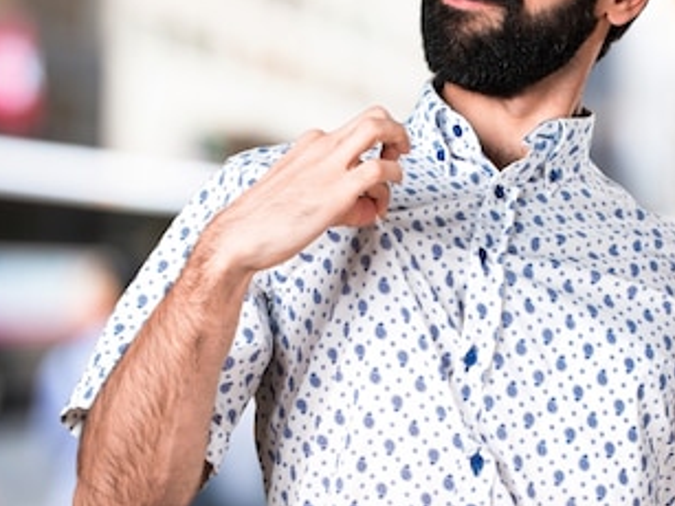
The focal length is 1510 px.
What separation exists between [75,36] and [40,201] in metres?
0.88

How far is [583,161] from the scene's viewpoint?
1.42m

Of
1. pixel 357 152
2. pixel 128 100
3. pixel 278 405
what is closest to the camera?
pixel 357 152

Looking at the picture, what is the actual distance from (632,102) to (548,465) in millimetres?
9219

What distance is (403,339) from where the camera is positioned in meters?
1.24

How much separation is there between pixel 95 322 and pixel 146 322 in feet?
11.5

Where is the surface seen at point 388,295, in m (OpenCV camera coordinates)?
(0.04, 0.04, 1.26)

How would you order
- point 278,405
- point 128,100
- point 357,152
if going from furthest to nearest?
point 128,100, point 278,405, point 357,152

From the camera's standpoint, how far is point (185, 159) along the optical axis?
7599mm

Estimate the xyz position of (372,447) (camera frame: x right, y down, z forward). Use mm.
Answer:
(29, 156, 1221)

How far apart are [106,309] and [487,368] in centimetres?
336

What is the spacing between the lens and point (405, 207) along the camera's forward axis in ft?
4.26

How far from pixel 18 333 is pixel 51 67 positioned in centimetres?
166

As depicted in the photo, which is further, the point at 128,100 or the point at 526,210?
the point at 128,100

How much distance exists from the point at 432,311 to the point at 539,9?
28cm

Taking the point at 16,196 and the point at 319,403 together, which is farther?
the point at 16,196

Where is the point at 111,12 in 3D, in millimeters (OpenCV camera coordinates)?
(-1212, -1292, 8180)

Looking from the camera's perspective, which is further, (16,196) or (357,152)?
(16,196)

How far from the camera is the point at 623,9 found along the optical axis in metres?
1.42

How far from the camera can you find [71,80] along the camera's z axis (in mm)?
7548

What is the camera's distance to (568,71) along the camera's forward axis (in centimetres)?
138

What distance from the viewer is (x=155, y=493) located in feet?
3.77

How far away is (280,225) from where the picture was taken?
1.07 metres
